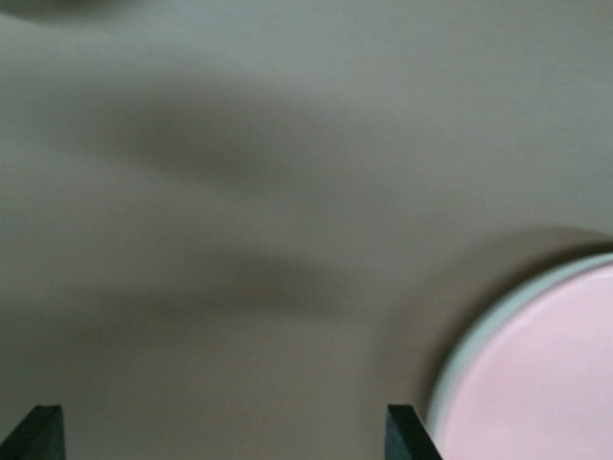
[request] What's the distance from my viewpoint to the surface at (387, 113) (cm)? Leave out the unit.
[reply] 25.9
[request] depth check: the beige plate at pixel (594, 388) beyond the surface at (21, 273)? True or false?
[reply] true
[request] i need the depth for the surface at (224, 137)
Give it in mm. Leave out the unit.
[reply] 247
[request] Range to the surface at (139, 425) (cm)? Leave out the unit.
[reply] 28.8
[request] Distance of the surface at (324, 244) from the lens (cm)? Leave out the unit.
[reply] 27.4
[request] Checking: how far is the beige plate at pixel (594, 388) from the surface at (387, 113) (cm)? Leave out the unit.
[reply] 19.8
